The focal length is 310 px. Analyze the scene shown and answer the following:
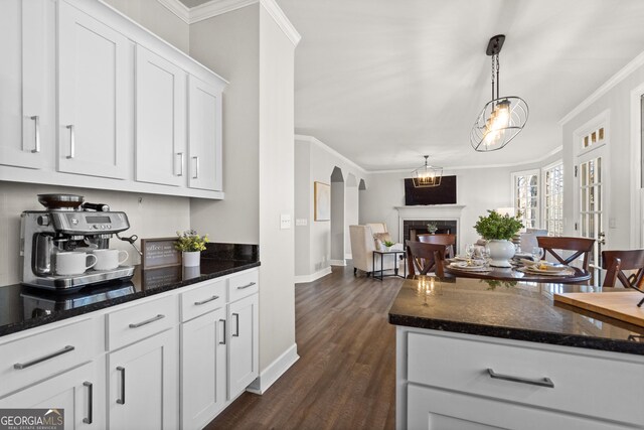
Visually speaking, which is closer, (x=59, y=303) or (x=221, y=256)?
(x=59, y=303)

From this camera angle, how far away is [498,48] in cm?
259

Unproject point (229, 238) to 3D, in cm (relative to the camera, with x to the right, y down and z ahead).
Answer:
(-66, 17, 219)

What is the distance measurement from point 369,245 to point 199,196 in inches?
169

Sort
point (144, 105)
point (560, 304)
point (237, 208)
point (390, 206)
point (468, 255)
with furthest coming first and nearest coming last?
point (390, 206), point (468, 255), point (237, 208), point (144, 105), point (560, 304)

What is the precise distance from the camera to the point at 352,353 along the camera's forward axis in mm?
2664

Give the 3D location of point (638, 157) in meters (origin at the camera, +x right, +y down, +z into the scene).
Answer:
(3.05, -0.55, 2.95)

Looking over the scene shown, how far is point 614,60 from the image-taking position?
116 inches

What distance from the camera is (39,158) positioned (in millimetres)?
1251

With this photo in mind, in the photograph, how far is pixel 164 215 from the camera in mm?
2150

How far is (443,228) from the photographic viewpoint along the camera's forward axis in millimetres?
8906

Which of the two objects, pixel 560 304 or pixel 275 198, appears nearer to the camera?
pixel 560 304

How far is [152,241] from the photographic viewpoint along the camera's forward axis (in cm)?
192

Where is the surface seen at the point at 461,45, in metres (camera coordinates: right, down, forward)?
(1.19, -1.45, 2.62)

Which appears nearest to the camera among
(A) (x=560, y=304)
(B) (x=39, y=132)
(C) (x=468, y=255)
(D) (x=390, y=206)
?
(A) (x=560, y=304)

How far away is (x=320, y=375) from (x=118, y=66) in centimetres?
234

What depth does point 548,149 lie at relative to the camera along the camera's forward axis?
650cm

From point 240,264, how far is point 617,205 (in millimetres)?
3883

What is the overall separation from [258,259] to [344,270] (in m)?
4.79

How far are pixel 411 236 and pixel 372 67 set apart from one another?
22.4 ft

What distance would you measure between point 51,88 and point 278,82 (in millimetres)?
1421

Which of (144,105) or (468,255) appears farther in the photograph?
(468,255)

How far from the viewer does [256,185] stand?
212 centimetres
